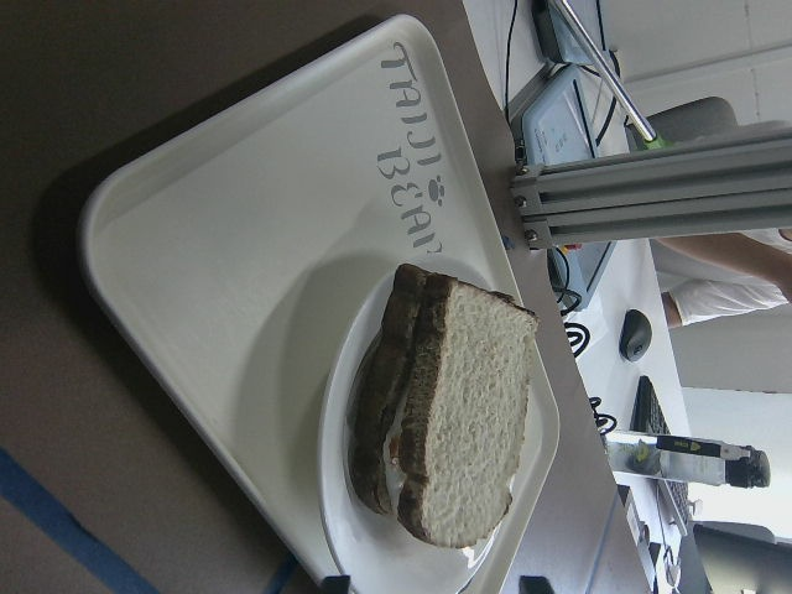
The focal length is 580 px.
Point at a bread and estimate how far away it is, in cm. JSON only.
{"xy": [452, 353], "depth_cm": 29.2}
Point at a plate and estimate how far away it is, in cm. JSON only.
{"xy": [373, 550], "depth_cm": 32.1}
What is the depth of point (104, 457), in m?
0.21
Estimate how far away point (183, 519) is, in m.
0.23
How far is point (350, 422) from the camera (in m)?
0.30
